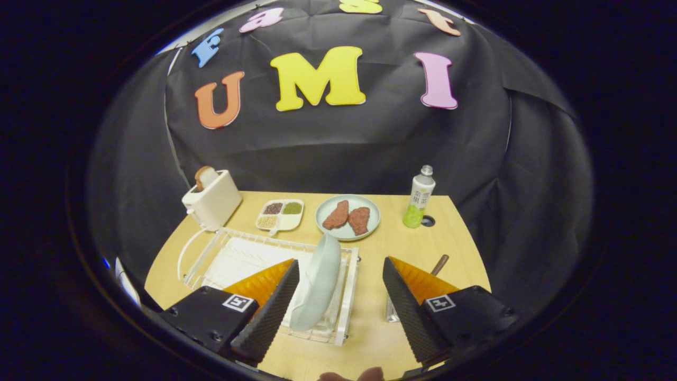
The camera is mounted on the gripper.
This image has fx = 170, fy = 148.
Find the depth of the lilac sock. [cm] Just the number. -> not in frame
Do you see a brown handle anywhere? (Y/N) -> Y
Find a white toaster. Give the pixel, then the depth in cm. -> x=214, y=201, 46.7 cm
